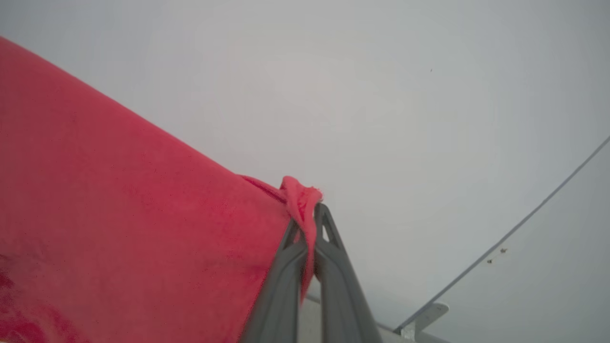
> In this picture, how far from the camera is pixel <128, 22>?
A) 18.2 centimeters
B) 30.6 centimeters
B
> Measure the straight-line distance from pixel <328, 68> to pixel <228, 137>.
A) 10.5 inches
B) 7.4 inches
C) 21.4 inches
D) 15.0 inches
B
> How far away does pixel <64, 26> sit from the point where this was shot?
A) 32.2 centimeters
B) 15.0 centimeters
A
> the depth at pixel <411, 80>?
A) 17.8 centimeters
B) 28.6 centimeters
B
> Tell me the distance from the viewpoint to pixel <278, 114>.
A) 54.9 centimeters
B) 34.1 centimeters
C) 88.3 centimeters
B
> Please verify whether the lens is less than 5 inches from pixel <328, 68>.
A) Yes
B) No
B
